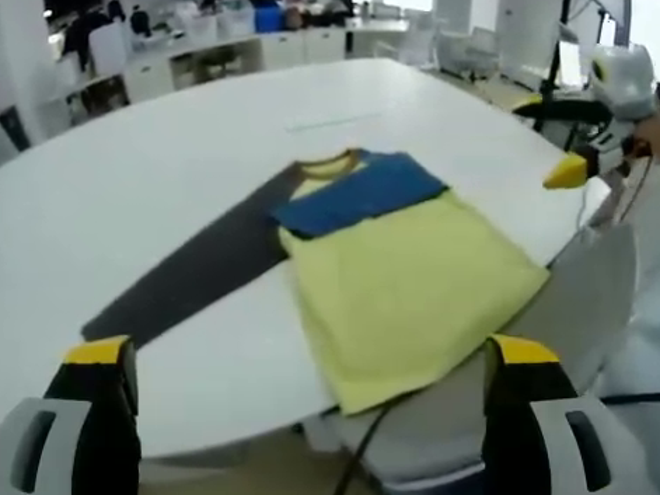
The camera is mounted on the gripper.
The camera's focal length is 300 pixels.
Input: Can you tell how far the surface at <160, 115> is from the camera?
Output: I'd estimate 78.3 cm.
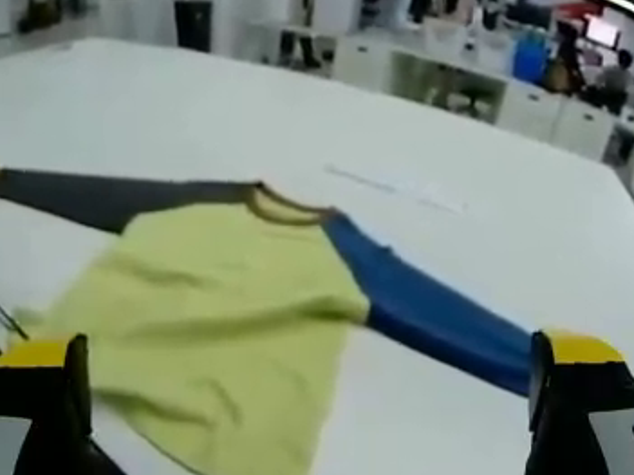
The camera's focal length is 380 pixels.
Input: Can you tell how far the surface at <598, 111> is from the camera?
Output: I'd estimate 183.4 cm.
